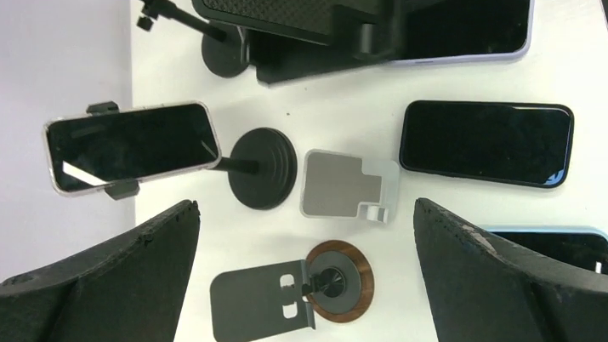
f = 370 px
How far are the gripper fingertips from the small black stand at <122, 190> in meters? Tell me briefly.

Looks like 0.254 m.

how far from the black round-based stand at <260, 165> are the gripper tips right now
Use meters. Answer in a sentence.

I estimate 0.348 m.

